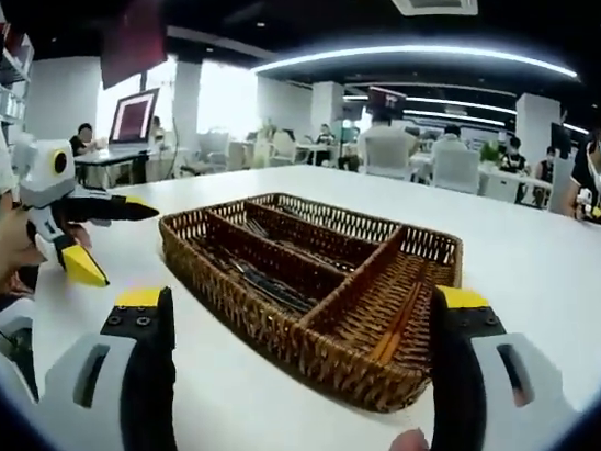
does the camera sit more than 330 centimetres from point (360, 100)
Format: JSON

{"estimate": true}

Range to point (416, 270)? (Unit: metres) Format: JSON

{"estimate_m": 0.282}

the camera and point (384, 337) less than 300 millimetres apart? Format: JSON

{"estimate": true}

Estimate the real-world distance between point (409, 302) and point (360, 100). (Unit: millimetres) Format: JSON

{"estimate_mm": 5680}

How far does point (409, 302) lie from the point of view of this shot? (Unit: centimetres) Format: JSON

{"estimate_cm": 22.3}

